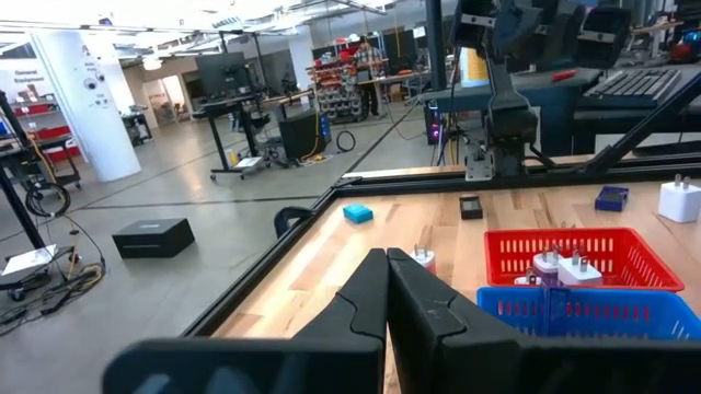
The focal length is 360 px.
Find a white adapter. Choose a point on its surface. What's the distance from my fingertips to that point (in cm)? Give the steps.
Where the fingertips would meet: pixel (386, 262), depth ~ 11.0 cm
White adapter: pixel (680, 195), depth ~ 46.6 cm
Ahead = object depth - fingertip depth = 46.6 - 11.0 = 35.6 cm
Right of the fingertips ~ 42.5 cm
Down from the fingertips ~ -2.6 cm
Distance = sqrt(ahead**2 + right**2 + down**2) = sqrt(35.6**2 + 42.5**2 + (-2.6)**2) = 55.5 cm
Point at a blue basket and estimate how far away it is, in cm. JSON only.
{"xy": [549, 312], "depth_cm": 31.3}
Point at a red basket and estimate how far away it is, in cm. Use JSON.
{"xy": [615, 247], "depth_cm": 38.8}
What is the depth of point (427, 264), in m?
0.44
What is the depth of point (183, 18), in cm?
472.5
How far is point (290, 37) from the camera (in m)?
4.87
